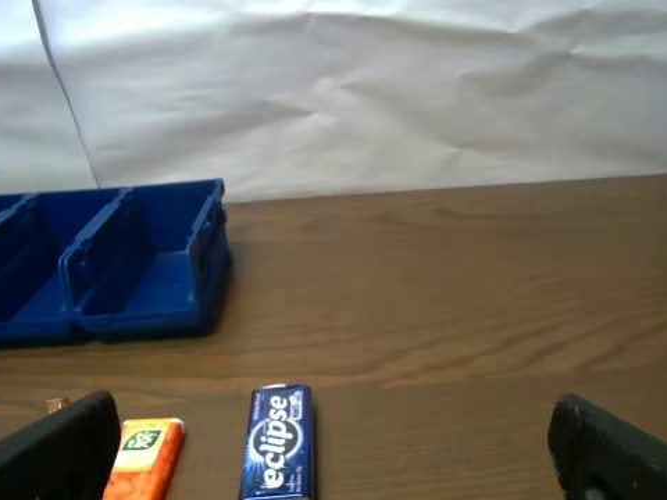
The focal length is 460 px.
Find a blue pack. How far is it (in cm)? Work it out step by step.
Pixel: (277, 443)
Edges: (246, 441), (314, 441)
Apparent span = 314 - 246 = 68 px
Real span ≈ 3.9 cm
Distance from the camera = focal length * real span / apparent span = 460 * 3.9 / 68 = 26.4 cm
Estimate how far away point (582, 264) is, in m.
0.450
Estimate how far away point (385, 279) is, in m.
0.446
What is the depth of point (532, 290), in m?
0.417
